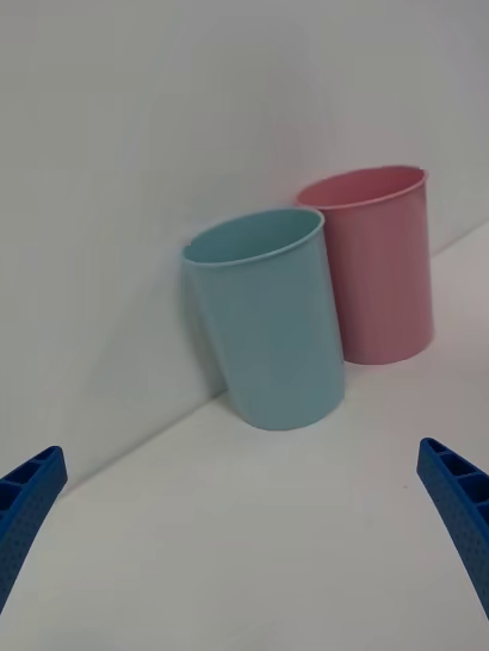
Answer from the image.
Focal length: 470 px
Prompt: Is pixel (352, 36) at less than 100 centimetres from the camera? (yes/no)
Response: Yes

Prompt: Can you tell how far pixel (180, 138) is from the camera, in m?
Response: Approx. 0.529 metres

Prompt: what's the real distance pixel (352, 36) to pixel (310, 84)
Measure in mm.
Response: Approx. 96 millimetres

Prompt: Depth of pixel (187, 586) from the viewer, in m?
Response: Approx. 0.413 metres

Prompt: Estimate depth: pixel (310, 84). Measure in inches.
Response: Approx. 23.8 inches

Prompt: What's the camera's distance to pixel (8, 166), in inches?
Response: Approx. 17.4 inches

